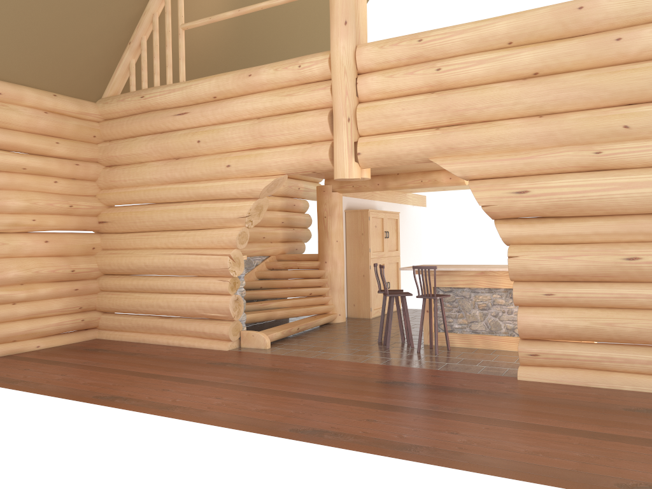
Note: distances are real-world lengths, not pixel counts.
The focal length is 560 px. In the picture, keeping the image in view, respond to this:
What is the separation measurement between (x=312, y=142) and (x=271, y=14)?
531cm

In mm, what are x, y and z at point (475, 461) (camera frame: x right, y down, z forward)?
(1150, 1668, 4331)

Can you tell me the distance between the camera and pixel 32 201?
9.36 meters

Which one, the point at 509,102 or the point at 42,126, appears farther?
the point at 42,126

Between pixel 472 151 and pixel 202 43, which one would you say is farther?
pixel 202 43

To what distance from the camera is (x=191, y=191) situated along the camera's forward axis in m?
9.44

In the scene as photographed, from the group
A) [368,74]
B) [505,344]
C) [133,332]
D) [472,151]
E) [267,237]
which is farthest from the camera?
[267,237]

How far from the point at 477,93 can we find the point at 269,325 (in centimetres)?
657

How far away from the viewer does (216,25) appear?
11428 mm

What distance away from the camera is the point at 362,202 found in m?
13.5

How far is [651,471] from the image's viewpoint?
13.4ft

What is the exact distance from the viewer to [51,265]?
965 centimetres

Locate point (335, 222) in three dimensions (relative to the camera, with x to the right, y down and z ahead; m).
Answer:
(0.21, -0.46, 11.94)

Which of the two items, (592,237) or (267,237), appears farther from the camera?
(267,237)

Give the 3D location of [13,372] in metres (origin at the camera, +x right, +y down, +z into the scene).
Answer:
(-4.32, 1.76, 7.80)

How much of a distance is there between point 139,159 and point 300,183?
13.6 ft

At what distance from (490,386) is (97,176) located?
25.8ft

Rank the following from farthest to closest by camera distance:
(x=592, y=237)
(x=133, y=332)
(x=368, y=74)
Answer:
1. (x=133, y=332)
2. (x=368, y=74)
3. (x=592, y=237)

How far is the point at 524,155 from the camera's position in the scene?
22.5 ft

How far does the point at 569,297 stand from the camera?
659cm

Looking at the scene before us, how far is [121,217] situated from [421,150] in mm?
5756

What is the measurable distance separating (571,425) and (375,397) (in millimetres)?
1978

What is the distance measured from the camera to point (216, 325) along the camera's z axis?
9218 mm
